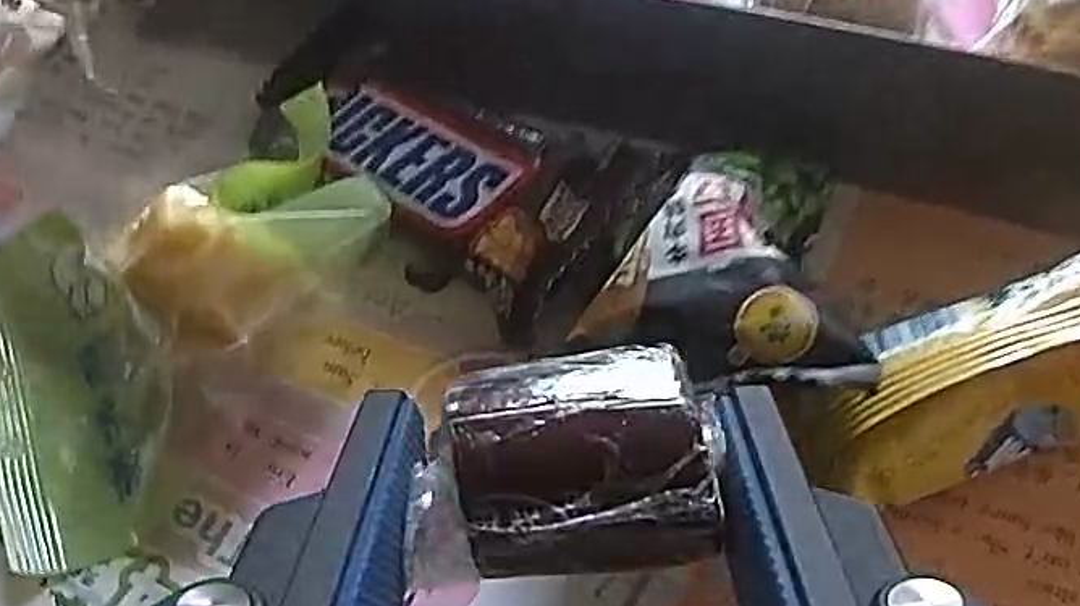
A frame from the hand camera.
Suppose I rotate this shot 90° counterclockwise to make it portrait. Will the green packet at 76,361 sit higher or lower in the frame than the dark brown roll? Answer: lower
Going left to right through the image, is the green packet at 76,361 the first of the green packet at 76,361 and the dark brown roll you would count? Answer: yes
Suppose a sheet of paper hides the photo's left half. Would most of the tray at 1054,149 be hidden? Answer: no
